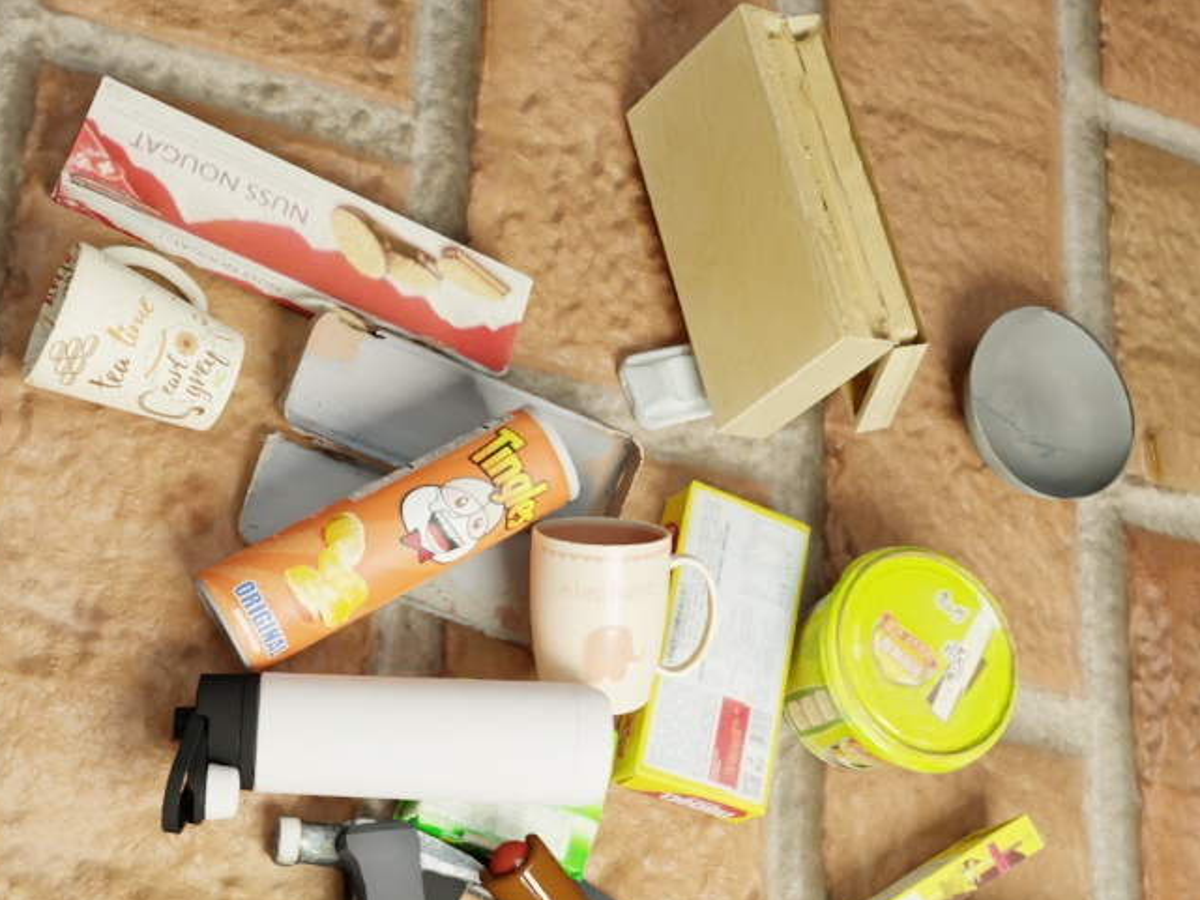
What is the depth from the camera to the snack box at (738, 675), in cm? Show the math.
Edges: (747, 500), (686, 805)
Physical span across the view ~ 19.7 cm
Apparent span = sqrt((747 - 686)**2 + (805 - 500)**2) = 311 px
Focal length ~ 1720 px
Depth = focal length * physical span / apparent span = 1720 * 19.7 / 311 = 109.0 cm
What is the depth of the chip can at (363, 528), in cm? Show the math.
Edges: (222, 628), (563, 446)
Physical span across the view ~ 21.7 cm
Apparent span = sqrt((563 - 222)**2 + (628 - 446)**2) = 387 px
Depth = focal length * physical span / apparent span = 1720 * 21.7 / 387 = 96.4 cm
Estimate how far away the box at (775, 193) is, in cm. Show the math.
Edges: (756, 7), (756, 437)
Physical span across the view ~ 28.2 cm
Apparent span = 437 - 7 = 430 px
Depth = focal length * physical span / apparent span = 1720 * 28.2 / 430 = 112.8 cm
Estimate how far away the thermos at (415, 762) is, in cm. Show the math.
Edges: (177, 751), (614, 751)
Physical span across the view ~ 23.4 cm
Apparent span = 614 - 177 = 437 px
Depth = focal length * physical span / apparent span = 1720 * 23.4 / 437 = 92.1 cm
